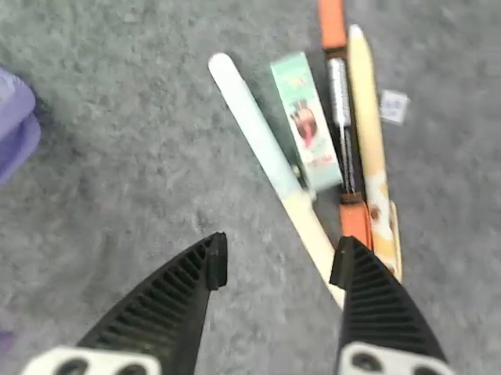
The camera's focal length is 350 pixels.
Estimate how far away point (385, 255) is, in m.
0.184
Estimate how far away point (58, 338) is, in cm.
18.3
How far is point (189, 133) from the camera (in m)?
0.170
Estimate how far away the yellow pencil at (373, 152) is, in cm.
17.5
